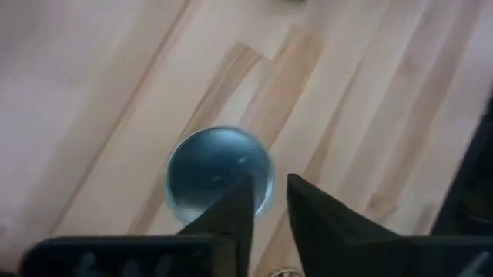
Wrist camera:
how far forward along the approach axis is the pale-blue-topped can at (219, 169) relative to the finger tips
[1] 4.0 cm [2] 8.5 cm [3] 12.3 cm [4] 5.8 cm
1
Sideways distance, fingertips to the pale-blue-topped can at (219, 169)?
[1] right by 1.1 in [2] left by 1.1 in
2
